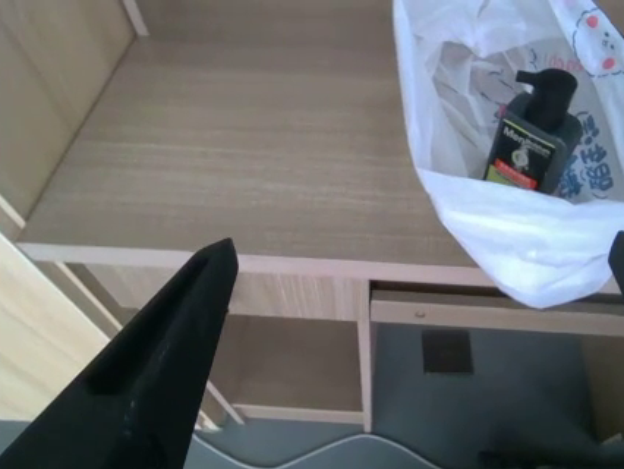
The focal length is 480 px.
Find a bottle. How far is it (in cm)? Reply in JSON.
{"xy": [538, 137], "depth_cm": 38.5}
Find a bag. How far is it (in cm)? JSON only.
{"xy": [538, 236], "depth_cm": 35.8}
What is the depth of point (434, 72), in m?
0.54
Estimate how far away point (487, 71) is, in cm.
56.2
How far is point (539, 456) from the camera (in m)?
1.02
